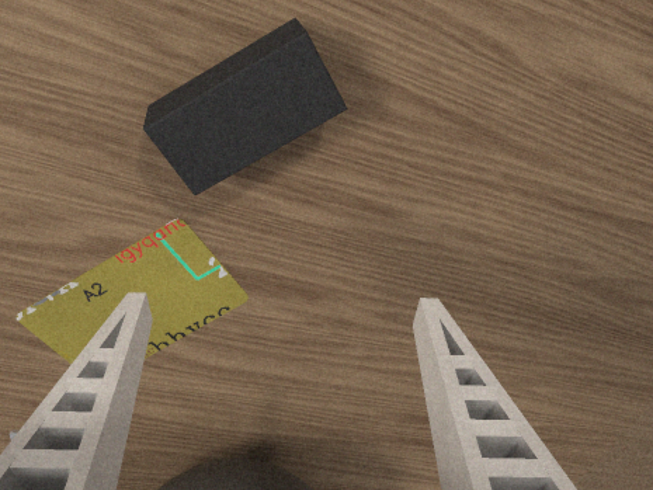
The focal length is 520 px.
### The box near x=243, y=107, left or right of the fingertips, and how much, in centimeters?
Left: 1.4 cm

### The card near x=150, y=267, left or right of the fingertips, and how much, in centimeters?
Left: 5.7 cm

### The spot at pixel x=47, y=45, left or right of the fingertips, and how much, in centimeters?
Left: 8.0 cm

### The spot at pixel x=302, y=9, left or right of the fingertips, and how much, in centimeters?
Right: 0.5 cm

